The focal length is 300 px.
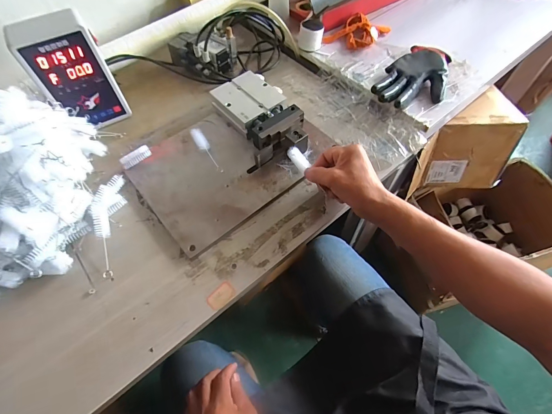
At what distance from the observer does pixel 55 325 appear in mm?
398

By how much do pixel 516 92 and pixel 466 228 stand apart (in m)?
0.807

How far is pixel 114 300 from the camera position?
1.364 feet

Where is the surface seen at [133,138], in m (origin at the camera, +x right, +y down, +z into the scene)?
(-0.273, -0.131, 0.581)

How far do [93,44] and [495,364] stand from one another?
129.0cm

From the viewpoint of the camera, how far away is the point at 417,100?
58.4 centimetres

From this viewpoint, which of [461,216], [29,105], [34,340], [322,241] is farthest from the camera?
[461,216]

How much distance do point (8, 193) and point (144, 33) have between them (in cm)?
42.3

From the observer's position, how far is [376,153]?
0.539 m

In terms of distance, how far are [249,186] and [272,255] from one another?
4.82 inches

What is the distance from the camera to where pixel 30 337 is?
0.390 meters

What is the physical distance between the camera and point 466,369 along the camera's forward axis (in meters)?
0.470

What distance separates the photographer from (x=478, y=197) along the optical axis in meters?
1.192

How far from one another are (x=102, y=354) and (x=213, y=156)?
1.070 ft

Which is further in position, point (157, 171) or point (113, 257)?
point (157, 171)

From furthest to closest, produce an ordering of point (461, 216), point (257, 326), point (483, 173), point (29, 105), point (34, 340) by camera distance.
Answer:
point (461, 216)
point (257, 326)
point (483, 173)
point (29, 105)
point (34, 340)

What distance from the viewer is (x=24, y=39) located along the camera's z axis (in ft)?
1.442

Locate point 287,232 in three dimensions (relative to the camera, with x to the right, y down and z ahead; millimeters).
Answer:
(18, 38, 459)

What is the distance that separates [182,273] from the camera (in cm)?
43.2

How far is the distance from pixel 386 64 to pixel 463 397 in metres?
0.610

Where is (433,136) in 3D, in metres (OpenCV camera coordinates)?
(0.388, -0.173, 0.747)

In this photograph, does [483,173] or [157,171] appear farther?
[483,173]
